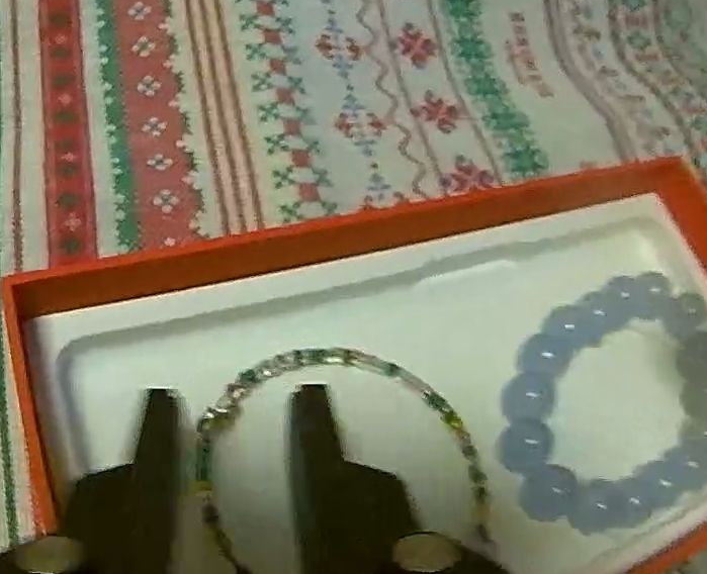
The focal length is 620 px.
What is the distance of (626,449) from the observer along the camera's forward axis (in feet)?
0.51

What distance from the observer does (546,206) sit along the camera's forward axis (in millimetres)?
175

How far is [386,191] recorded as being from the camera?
0.22 m

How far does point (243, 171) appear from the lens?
0.20 meters

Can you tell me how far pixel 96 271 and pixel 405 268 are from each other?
6.7 centimetres

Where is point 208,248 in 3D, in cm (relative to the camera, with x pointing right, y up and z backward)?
(-2.8, 0.8, -13.9)

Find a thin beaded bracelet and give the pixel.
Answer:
(315, 358)

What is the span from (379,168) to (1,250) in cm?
11.5

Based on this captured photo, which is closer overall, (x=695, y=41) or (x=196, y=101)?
(x=196, y=101)

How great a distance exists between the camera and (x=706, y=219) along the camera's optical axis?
0.603 feet

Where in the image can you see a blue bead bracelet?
[567, 477]

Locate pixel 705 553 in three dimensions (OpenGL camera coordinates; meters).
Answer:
(0.106, -0.081, -0.184)

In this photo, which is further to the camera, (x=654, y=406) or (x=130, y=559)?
(x=654, y=406)

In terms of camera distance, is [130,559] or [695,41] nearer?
[130,559]

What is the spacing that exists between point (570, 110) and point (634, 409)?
0.14 metres

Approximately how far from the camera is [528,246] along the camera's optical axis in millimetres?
173

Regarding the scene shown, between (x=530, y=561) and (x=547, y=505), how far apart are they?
1.3cm

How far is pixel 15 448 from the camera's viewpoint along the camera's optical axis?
0.15 m

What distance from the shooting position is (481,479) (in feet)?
0.47
